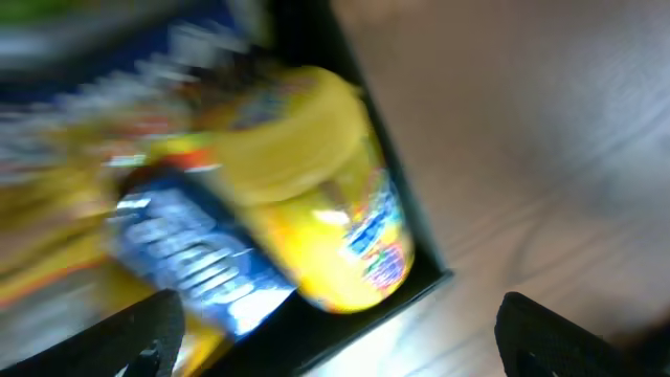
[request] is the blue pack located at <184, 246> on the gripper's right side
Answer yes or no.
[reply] No
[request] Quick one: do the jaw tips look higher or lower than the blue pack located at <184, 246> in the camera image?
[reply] Lower
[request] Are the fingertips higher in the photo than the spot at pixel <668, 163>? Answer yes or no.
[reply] No
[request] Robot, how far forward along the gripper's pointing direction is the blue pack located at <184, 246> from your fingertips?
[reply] Approximately 4.3 centimetres
